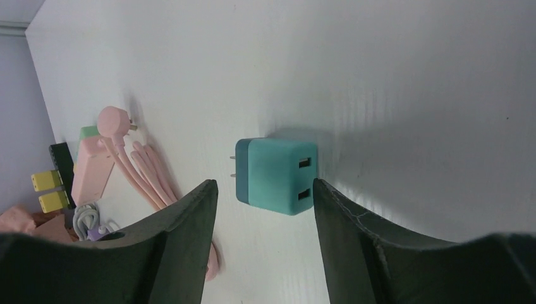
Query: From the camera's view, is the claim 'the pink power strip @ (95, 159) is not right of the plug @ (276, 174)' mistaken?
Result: no
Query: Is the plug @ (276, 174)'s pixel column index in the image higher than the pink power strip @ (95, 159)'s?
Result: yes
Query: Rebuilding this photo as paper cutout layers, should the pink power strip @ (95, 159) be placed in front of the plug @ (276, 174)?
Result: no
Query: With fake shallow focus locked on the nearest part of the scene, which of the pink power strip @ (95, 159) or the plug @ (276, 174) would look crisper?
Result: the plug
